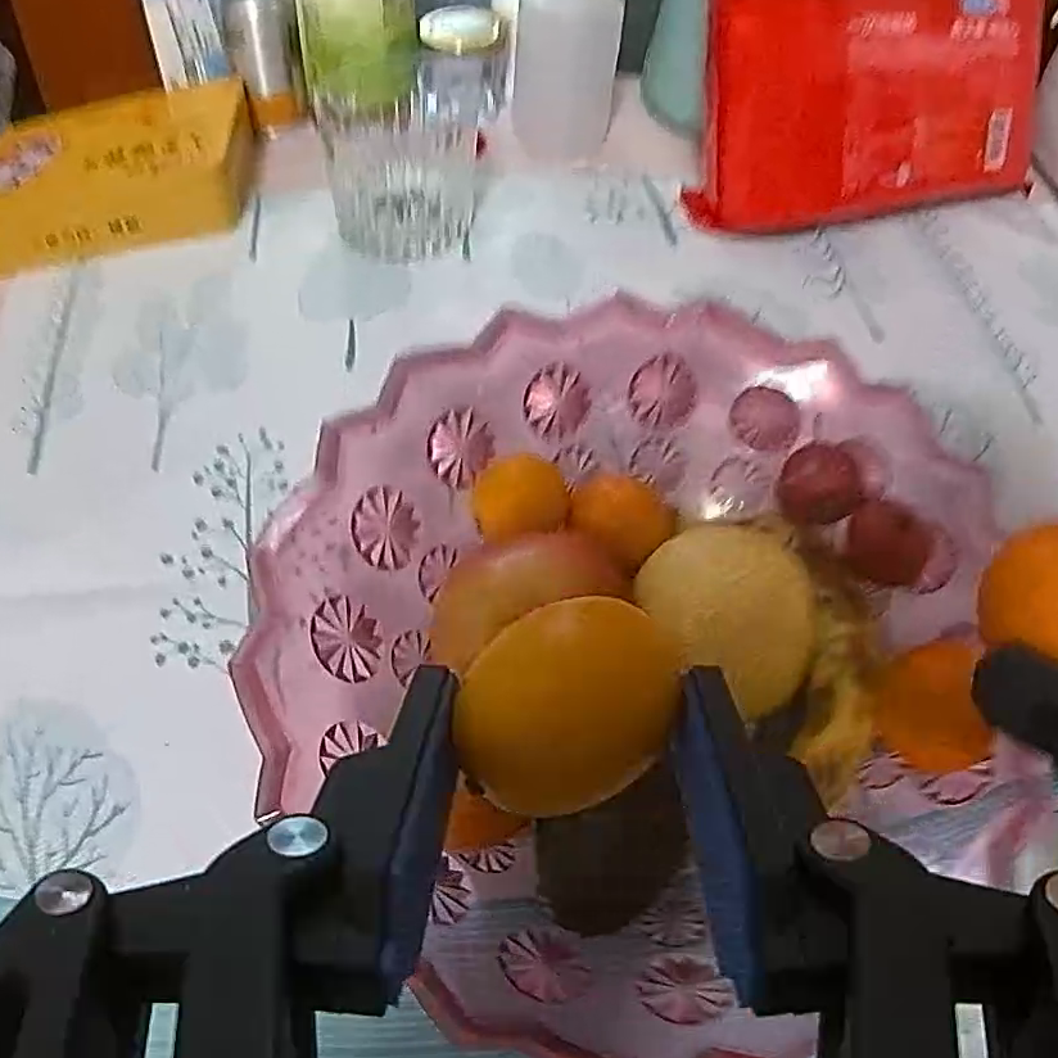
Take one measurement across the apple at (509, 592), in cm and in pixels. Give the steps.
Physical size ≈ 5.7 cm
Opposite edges: (429, 630), (594, 553)
Size in pixels = √((594 − 429)² + (630 − 553)²) = 182 px
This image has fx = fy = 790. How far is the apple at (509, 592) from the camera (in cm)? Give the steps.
Distance from the camera = focal length × physical size / size in pixels = 790 × 5.7 / 182 = 24.7 cm
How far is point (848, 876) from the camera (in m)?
0.070
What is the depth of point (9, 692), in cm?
26.7
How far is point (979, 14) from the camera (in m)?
0.371
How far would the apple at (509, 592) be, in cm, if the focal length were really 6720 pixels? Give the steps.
Distance from the camera = focal length × physical size / size in pixels = 6720 × 5.7 / 182 = 210.5 cm
